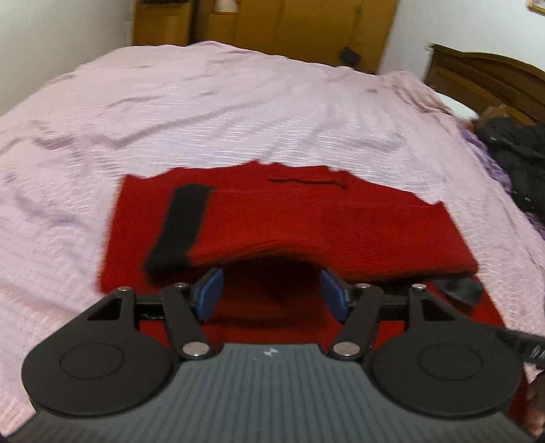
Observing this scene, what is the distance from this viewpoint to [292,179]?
349 millimetres

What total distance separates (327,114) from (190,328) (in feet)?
1.876

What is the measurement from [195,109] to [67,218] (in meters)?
0.329

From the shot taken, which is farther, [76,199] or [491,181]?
[491,181]

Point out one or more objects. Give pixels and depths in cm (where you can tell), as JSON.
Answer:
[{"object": "wooden wardrobe", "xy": [272, 20], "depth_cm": 201.0}, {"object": "red knit cardigan", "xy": [306, 218]}, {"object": "black cuff", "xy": [180, 228], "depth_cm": 21.7}, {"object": "wooden headboard", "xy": [483, 78]}, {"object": "bedspread", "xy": [221, 102], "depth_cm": 51.1}]

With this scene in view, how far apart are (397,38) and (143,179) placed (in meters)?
2.862

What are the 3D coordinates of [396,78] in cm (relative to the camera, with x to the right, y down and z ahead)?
(71.7, -79.3, 119.9)

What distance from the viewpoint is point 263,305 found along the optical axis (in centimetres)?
20.2

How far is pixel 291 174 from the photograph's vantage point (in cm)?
35.6

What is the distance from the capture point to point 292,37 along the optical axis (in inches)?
83.99

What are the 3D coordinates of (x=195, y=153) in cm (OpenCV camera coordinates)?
(-11.3, -9.0, 35.4)

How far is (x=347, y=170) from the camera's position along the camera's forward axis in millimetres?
400

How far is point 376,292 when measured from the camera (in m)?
0.098

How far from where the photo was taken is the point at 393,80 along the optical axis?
1214mm

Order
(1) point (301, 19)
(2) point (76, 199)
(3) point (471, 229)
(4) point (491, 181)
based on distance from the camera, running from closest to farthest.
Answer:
(2) point (76, 199), (3) point (471, 229), (4) point (491, 181), (1) point (301, 19)

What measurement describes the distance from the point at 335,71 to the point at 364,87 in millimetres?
233

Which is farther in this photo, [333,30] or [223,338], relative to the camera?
[333,30]

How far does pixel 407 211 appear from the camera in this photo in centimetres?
32.8
